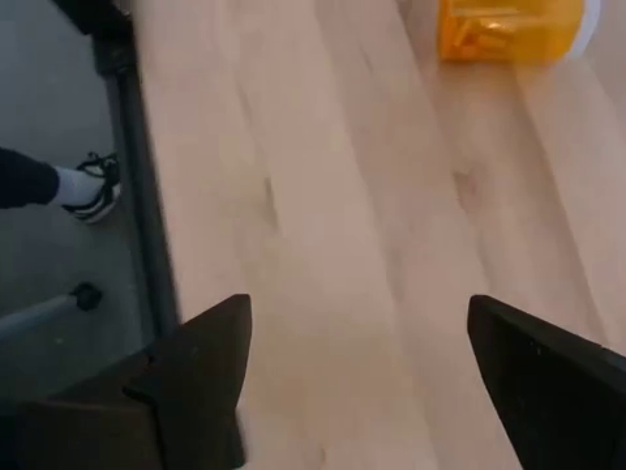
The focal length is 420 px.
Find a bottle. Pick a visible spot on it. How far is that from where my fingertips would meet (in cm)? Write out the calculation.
Where the fingertips would meet: at (366, 309), depth: about 10.9 cm
Bottle: at (505, 26), depth: about 20.5 cm
Ahead = object depth - fingertip depth = 20.5 - 10.9 = 9.6 cm
Right of the fingertips: about 7.8 cm
Down from the fingertips: about -12.1 cm
Straight-line distance = sqrt(ahead^2 + right^2 + down^2) = sqrt(9.6^2 + 7.8^2 + (-12.1)^2) = 17.3 cm
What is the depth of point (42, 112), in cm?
102.3
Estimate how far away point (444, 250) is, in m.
0.20
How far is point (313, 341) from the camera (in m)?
0.20
